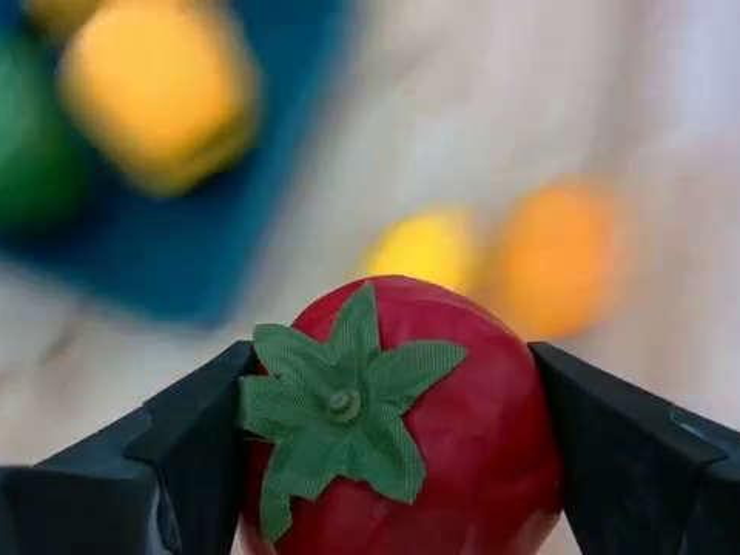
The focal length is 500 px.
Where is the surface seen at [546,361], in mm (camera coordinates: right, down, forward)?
(33, 16, 96)

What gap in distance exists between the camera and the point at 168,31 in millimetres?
211

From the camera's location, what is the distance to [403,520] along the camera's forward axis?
0.073 metres

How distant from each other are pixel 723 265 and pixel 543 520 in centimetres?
25.9

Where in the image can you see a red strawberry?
(387, 417)

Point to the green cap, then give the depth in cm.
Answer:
[341, 404], 7.7 cm

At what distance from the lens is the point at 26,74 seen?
20.0cm

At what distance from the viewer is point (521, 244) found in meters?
0.222

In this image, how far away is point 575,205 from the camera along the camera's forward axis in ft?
0.737

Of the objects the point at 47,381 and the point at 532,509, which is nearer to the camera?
the point at 532,509

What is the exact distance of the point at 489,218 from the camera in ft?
0.907

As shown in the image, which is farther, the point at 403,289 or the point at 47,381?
the point at 47,381

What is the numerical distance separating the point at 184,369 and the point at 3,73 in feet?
0.479

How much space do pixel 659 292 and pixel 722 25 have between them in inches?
7.82

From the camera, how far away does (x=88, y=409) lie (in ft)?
0.743

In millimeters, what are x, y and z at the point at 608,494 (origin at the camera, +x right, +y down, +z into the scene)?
(36, 33, 77)

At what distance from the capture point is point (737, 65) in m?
0.325

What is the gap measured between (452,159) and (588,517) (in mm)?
229
